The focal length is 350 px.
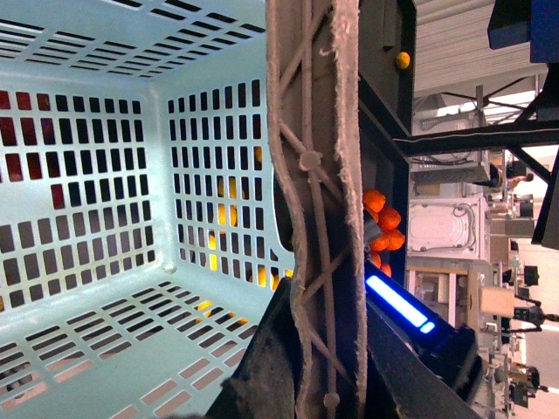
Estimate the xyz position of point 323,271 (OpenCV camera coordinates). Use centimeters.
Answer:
(0.9, 1.2, 7.3)

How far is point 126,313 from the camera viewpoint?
0.312 m

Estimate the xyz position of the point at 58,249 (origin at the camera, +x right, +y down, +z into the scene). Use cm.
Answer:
(-19.3, 3.1, 30.1)

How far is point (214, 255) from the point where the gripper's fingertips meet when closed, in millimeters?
262

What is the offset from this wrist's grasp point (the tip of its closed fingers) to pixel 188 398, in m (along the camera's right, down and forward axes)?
(-0.070, 0.104, 0.132)

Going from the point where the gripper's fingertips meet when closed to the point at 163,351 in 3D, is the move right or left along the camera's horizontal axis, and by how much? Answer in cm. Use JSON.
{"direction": "left", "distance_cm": 9.9}

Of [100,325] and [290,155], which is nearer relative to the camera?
[290,155]

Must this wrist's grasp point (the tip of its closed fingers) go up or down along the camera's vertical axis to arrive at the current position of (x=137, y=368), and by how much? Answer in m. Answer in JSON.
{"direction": "down", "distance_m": 0.093}

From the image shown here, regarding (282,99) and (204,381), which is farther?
(204,381)

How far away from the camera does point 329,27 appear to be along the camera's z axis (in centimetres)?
7.0

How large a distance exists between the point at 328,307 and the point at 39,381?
0.842 feet

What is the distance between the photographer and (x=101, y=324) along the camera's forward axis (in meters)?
0.296

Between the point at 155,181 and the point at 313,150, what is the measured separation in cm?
31.4

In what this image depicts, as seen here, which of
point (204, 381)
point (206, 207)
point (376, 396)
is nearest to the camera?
point (376, 396)

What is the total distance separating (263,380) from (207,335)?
247 millimetres

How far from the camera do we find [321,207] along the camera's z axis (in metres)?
0.074

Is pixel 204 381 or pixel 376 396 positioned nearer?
pixel 376 396

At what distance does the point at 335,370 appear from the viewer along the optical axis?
7.2cm

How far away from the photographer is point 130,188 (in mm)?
342

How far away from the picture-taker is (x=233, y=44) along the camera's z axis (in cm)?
26.3

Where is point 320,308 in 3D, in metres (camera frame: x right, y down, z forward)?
(0.009, 0.020, 0.074)

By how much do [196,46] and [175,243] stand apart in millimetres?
206

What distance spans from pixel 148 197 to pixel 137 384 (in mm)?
182

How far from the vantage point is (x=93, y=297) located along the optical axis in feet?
1.064

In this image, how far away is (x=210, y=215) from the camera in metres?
0.343

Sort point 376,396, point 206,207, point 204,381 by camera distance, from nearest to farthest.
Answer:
point 376,396 → point 204,381 → point 206,207
